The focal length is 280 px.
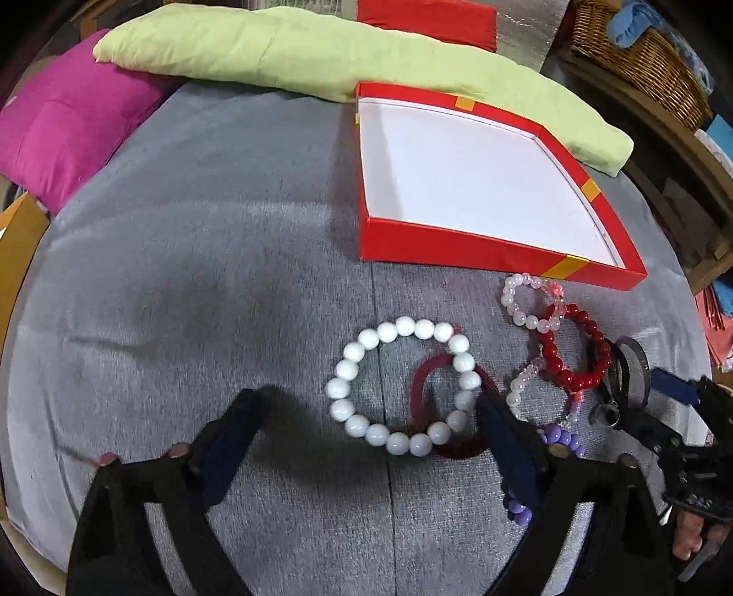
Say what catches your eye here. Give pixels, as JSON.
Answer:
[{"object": "white bead bracelet", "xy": [399, 383]}]

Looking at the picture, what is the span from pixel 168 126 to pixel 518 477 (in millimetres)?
428

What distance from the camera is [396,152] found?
209mm

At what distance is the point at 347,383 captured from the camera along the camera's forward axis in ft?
0.399

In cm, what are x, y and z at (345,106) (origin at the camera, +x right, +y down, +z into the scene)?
(-2.5, -24.9, 26.7)

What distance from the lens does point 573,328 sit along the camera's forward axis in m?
0.152

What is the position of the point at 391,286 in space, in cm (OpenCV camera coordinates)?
(1.4, -1.5, 15.2)

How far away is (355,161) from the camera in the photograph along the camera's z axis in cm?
20.7

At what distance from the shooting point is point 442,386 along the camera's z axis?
12.8 cm

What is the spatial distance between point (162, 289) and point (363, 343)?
0.122 m

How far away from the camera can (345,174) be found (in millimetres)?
197

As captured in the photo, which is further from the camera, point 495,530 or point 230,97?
point 230,97

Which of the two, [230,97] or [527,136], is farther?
[527,136]

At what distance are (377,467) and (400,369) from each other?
0.154ft

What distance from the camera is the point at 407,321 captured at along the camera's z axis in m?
0.135

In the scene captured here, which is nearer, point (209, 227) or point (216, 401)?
point (216, 401)

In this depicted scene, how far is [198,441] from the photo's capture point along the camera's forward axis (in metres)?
0.071

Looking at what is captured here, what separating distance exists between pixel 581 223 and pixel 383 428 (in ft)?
0.888
